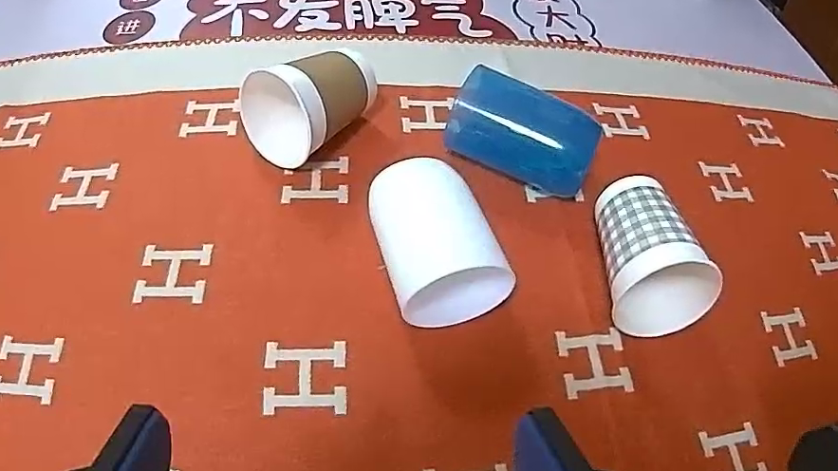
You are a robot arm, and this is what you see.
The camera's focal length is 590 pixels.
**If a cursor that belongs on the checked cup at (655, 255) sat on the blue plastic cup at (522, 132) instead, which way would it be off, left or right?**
left

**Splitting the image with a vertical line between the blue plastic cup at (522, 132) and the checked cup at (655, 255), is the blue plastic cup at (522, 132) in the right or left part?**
left

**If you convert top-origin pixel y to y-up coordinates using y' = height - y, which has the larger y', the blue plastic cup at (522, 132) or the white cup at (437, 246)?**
the blue plastic cup

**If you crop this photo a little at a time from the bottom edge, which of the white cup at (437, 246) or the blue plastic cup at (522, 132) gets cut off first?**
the white cup

